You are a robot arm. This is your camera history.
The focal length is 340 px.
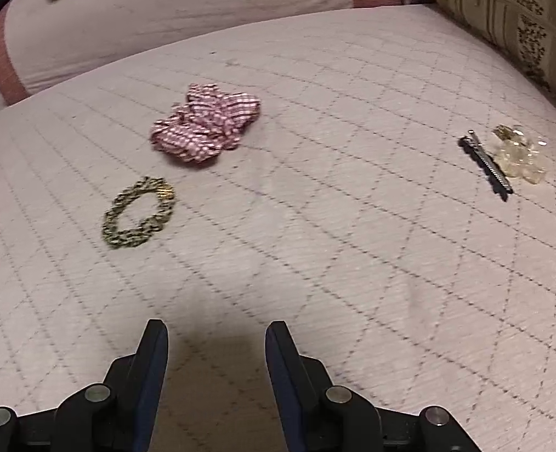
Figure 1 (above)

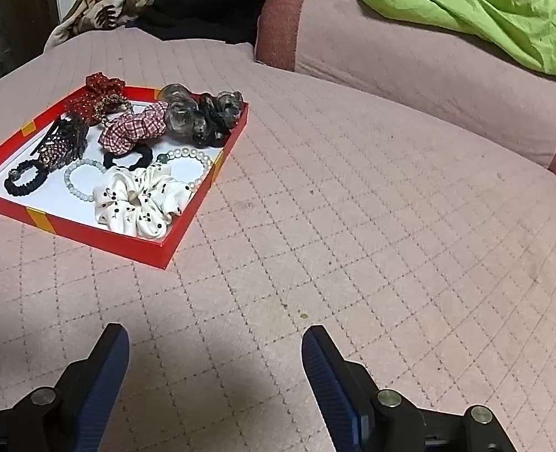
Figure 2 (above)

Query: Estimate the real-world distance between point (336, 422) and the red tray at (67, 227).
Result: roughly 25.9 cm
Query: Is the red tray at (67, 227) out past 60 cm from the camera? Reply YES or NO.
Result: NO.
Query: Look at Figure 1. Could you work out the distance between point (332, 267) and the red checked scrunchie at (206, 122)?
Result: ~14.3 cm
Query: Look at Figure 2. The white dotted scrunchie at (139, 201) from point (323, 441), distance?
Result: I get 23.4 cm.
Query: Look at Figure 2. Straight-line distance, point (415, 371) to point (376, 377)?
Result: Just about 3.6 cm.
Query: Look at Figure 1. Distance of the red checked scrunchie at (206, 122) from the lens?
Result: 24.4 cm from the camera.
